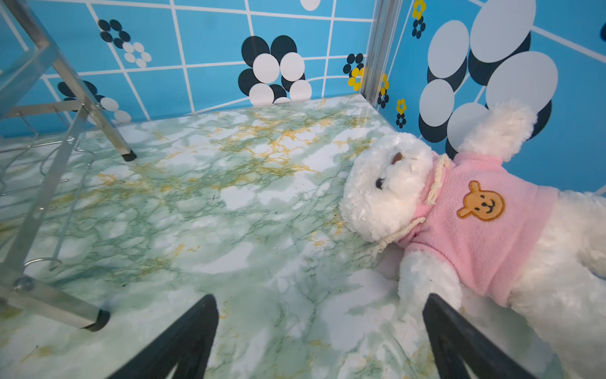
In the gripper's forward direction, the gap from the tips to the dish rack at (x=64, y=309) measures 0.04m.
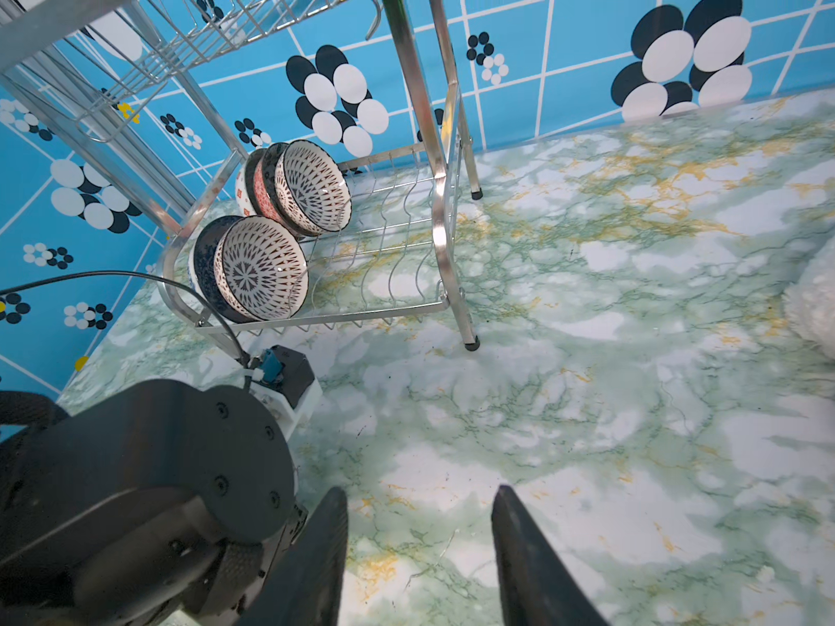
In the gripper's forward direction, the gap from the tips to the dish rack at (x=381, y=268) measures 0.40m.
